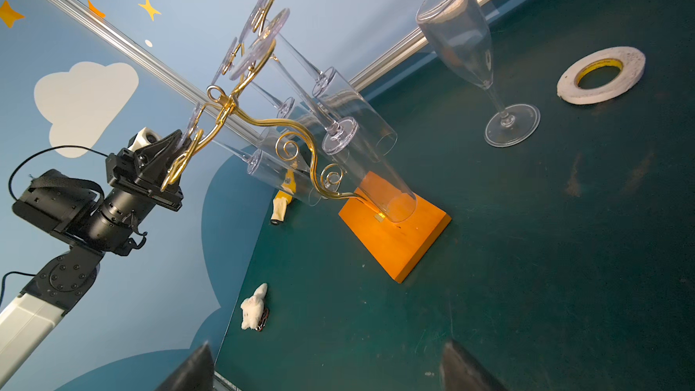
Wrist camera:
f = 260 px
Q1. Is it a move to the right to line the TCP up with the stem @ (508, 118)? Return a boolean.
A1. true

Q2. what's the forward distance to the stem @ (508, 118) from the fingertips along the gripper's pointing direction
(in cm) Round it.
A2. about 33 centimeters

